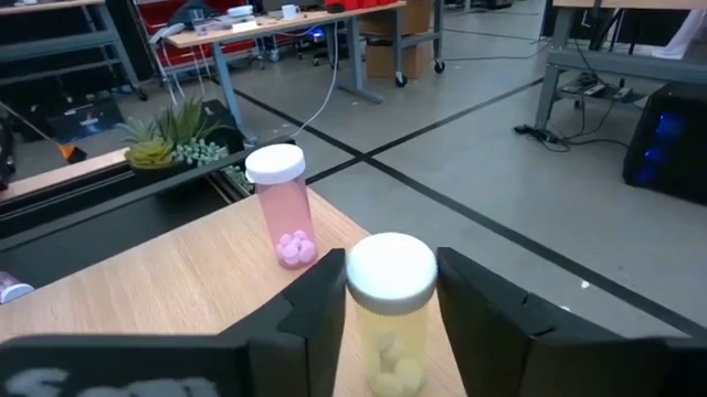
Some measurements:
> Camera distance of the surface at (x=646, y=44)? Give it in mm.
It's about 2110 mm away.
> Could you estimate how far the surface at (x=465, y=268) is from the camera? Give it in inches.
It's about 3.5 in away.
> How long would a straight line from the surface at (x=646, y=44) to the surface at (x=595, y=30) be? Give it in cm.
About 30.7 cm.
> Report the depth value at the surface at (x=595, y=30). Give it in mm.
2126 mm, roughly.
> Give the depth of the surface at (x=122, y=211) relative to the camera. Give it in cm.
Depth: 51.8 cm.
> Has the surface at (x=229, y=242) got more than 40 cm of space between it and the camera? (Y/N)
N
